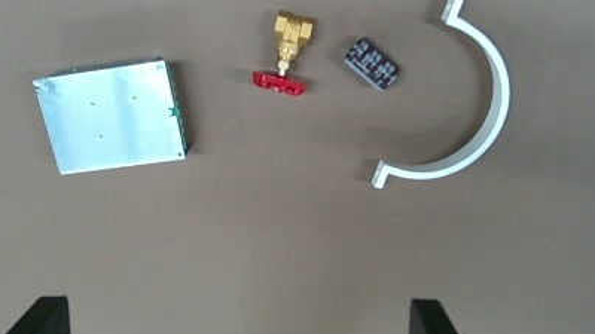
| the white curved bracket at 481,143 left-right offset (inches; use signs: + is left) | -8.1 |
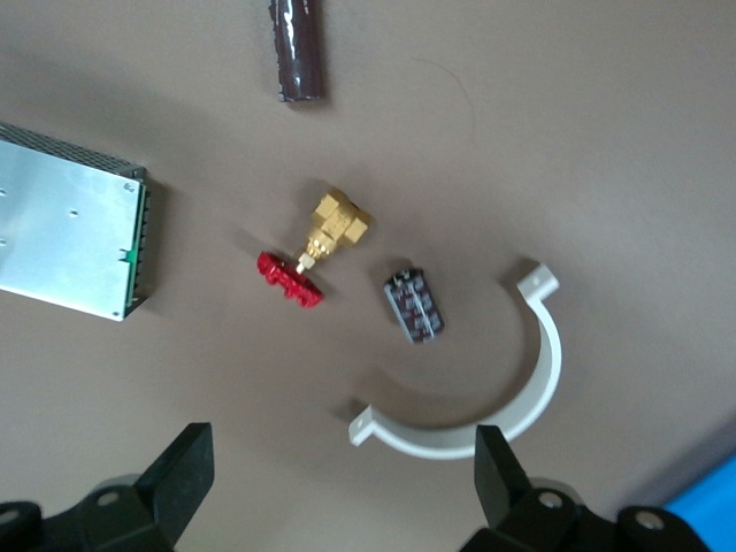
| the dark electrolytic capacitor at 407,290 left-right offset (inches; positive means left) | -1.4 |
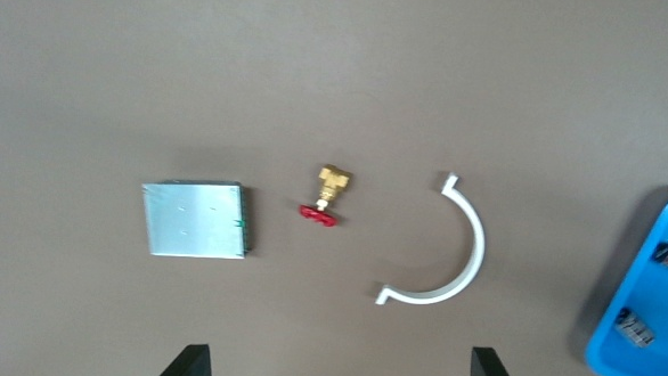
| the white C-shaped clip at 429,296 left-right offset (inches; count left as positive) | -3.5 |
